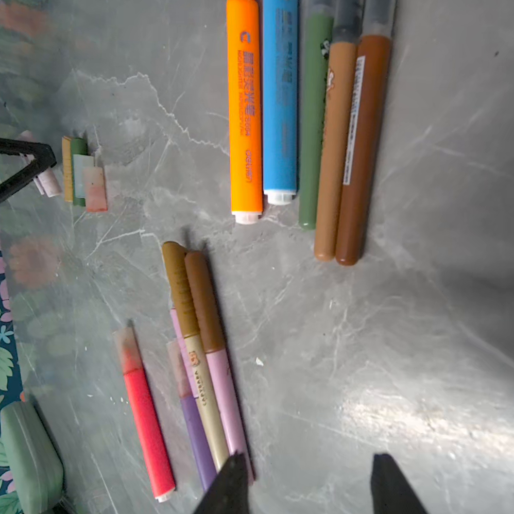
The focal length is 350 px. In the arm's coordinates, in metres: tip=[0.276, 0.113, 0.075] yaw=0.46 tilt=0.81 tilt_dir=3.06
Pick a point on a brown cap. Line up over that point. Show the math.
Brown cap: at (199, 276)
Going straight down, the gripper lands at: (406, 394)
Offset right in the image ≈ -0.127 m
Offset up in the image ≈ 0.038 m
Image right, in the arm's axes = (cos(yaw), sin(yaw)) = (cos(0.46), sin(0.46)) = (0.896, 0.444)
Image up, in the arm's axes = (-sin(yaw), cos(yaw)) = (-0.444, 0.896)
Move = offset right × image right + offset up × image up = -0.127 × (0.896, 0.444) + 0.038 × (-0.444, 0.896) = (-0.131, -0.022) m
Goal = tip + move = (0.276, 0.113) + (-0.131, -0.022) = (0.145, 0.091) m
Distance to move = √((-0.131)² + (-0.022)²) = 0.133 m
Lined up to begin with (within 0.02 m)? 0.133 ≥ 0.02, so no
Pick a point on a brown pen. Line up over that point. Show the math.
Brown pen: at (381, 17)
Going straight down, the gripper lands at: (406, 394)
Offset right in the image ≈ -0.006 m
Offset up in the image ≈ 0.134 m
Image right, in the arm's axes = (cos(yaw), sin(yaw)) = (cos(0.46), sin(0.46)) = (0.896, 0.444)
Image up, in the arm's axes = (-sin(yaw), cos(yaw)) = (-0.444, 0.896)
Move = offset right × image right + offset up × image up = -0.006 × (0.896, 0.444) + 0.134 × (-0.444, 0.896) = (-0.065, 0.117) m
Goal = tip + move = (0.276, 0.113) + (-0.065, 0.117) = (0.211, 0.230) m
Distance to move = √((-0.065)² + 0.117²) = 0.134 m
Lined up to begin with (within 0.02 m)? 0.134 ≥ 0.02, so no
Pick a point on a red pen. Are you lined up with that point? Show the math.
Red pen: at (144, 414)
Going straight down, the gripper lands at: (406, 394)
Offset right in the image ≈ -0.219 m
Offset up in the image ≈ -0.073 m
Image right, in the arm's axes = (cos(yaw), sin(yaw)) = (cos(0.46), sin(0.46)) = (0.896, 0.444)
Image up, in the arm's axes = (-sin(yaw), cos(yaw)) = (-0.444, 0.896)
Move = offset right × image right + offset up × image up = -0.219 × (0.896, 0.444) + (-0.073) × (-0.444, 0.896) = (-0.164, -0.163) m
Goal = tip + move = (0.276, 0.113) + (-0.164, -0.163) = (0.112, -0.050) m
Distance to move = √((-0.164)² + (-0.163)²) = 0.231 m
Lined up (within 0.02 m)? 0.231 ≥ 0.02, so no
